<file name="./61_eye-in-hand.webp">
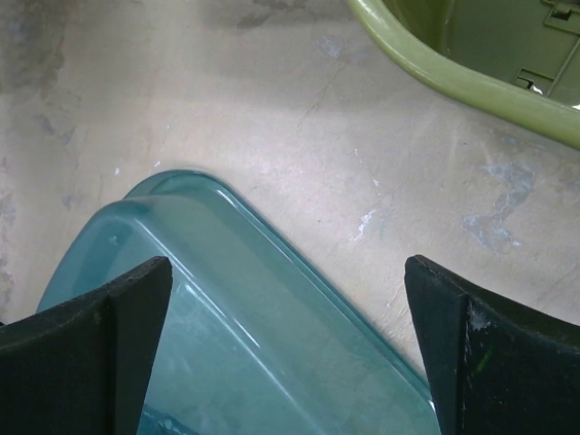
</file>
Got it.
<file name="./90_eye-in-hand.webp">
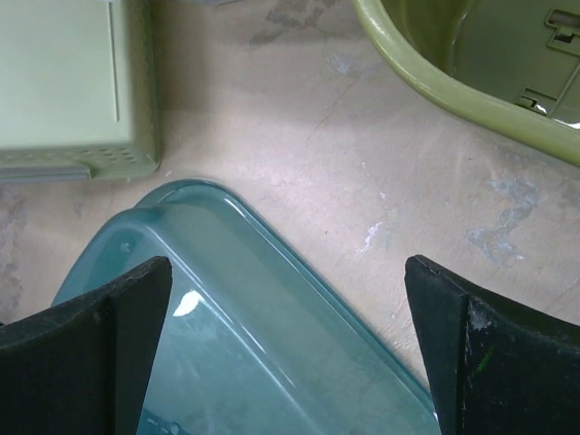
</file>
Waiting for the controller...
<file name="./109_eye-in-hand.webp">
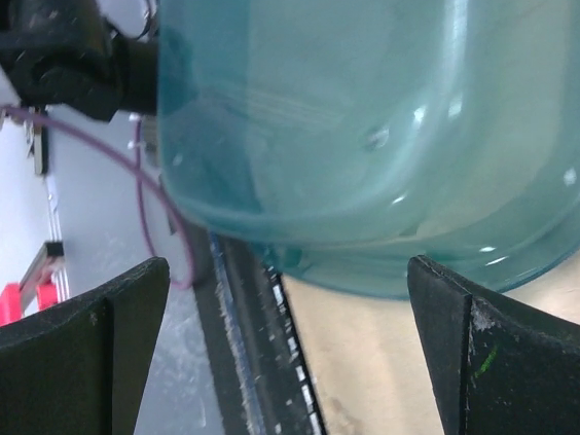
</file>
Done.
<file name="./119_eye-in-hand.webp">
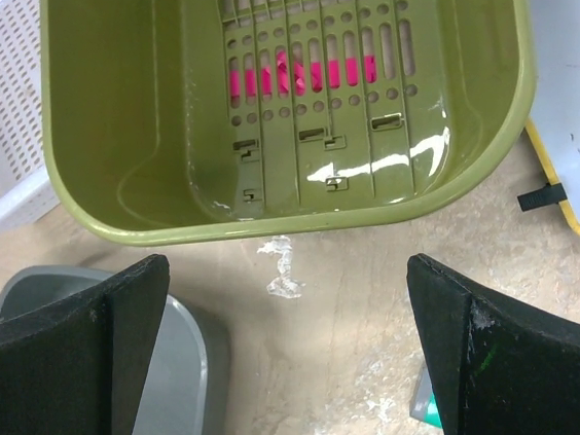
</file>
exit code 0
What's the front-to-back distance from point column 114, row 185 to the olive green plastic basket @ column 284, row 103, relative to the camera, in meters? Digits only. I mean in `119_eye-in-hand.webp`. 0.082
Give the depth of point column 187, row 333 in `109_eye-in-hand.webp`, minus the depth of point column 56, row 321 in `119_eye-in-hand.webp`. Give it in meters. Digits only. 0.296
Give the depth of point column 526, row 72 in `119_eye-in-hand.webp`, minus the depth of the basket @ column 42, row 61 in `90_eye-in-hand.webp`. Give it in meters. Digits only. -0.162
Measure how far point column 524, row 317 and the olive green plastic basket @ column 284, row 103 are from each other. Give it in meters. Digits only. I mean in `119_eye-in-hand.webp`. 0.312
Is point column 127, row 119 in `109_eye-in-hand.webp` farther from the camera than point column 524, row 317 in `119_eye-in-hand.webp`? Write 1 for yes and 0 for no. 1
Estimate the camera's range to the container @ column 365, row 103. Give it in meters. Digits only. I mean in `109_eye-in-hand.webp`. 0.238
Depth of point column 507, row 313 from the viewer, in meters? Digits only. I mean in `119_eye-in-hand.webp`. 0.089
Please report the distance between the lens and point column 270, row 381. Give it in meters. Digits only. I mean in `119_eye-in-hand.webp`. 0.371
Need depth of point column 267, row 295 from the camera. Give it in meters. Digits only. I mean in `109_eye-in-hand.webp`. 0.302
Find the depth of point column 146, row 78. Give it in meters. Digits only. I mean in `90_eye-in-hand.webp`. 0.372
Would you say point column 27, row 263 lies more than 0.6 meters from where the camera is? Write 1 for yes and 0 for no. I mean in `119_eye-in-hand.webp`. 0
